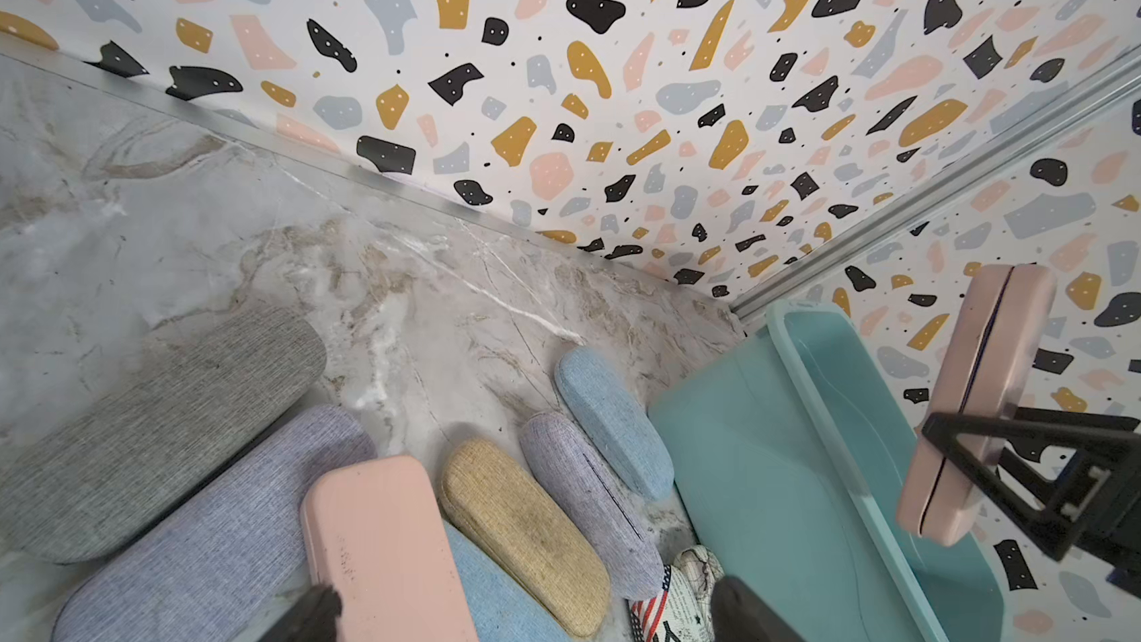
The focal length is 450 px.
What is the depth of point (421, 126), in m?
0.422
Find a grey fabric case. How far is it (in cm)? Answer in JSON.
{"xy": [101, 478], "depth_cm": 20.4}
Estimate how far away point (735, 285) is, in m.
0.765
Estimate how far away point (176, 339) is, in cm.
27.4
